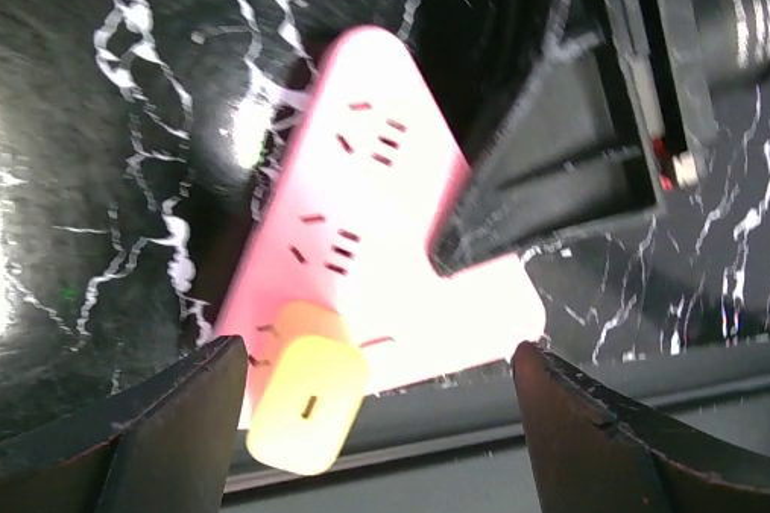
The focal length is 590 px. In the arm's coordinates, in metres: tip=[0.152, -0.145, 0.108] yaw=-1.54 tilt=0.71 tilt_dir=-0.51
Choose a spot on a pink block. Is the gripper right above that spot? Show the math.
Pink block: pixel (374, 172)
Where the gripper would land: (302, 285)
Offset right in the image ≈ 0.026 m
Offset up in the image ≈ 0.039 m
Image right, in the arm's axes = (cos(yaw), sin(yaw)) = (cos(-1.54), sin(-1.54)) = (0.031, -1.000)
Image up, in the arm's axes = (-sin(yaw), cos(yaw)) = (1.000, 0.031)
Move = offset right × image right + offset up × image up = 0.026 × (0.031, -1.000) + 0.039 × (1.000, 0.031) = (0.040, -0.025) m
Goal = tip + move = (0.152, -0.145) + (0.040, -0.025) = (0.192, -0.170) m
Length of the move = √(0.040² + (-0.025)²) = 0.047 m
Lined up (within 0.02 m)? 0.047 ≥ 0.02, so no
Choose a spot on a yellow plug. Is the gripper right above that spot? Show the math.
Yellow plug: pixel (306, 410)
Where the gripper would land: (302, 285)
Offset right in the image ≈ -0.012 m
Offset up in the image ≈ -0.025 m
Image right, in the arm's axes = (cos(yaw), sin(yaw)) = (cos(-1.54), sin(-1.54)) = (0.031, -1.000)
Image up, in the arm's axes = (-sin(yaw), cos(yaw)) = (1.000, 0.031)
Move = offset right × image right + offset up × image up = -0.012 × (0.031, -1.000) + (-0.025) × (1.000, 0.031) = (-0.025, 0.011) m
Goal = tip + move = (0.152, -0.145) + (-0.025, 0.011) = (0.127, -0.134) m
Length of the move = √((-0.025)² + 0.011²) = 0.027 m
Lined up (within 0.02 m)? 0.027 ≥ 0.02, so no
